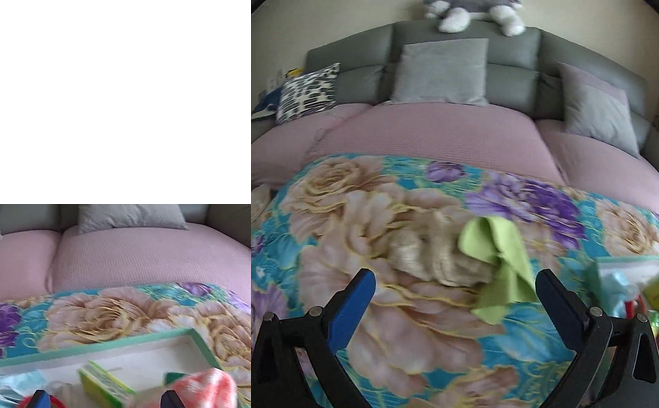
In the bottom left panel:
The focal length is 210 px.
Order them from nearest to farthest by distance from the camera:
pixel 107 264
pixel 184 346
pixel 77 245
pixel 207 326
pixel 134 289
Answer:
pixel 184 346 → pixel 207 326 → pixel 134 289 → pixel 107 264 → pixel 77 245

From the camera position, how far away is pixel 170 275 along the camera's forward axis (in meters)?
0.50

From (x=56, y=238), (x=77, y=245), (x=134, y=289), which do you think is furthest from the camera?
(x=56, y=238)

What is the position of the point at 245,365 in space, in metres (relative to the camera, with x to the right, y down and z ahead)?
(0.179, 0.079, 0.266)

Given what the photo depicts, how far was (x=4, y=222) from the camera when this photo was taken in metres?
0.77

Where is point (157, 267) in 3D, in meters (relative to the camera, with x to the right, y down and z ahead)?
(0.079, -0.095, 0.511)

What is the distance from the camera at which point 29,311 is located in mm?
358

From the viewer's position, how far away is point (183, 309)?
0.37m

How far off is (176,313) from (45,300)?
0.24 meters

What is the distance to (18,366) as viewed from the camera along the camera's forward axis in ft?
0.81

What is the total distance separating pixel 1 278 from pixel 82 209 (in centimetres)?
40.6

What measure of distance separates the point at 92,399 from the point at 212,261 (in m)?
0.50

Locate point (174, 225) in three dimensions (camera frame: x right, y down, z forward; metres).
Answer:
(0.188, -0.311, 0.751)

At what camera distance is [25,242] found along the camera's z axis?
2.214 feet

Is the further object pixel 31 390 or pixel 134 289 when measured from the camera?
pixel 134 289

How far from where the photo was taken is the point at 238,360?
10.87 inches

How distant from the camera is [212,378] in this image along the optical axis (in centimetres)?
15.6

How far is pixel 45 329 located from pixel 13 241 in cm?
53.6

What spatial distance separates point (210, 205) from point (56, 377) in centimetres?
108.7

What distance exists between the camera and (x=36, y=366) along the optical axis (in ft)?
0.83

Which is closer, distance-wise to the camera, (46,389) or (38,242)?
(46,389)

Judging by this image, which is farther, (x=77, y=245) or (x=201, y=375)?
(x=77, y=245)

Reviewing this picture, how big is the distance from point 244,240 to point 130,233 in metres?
0.48
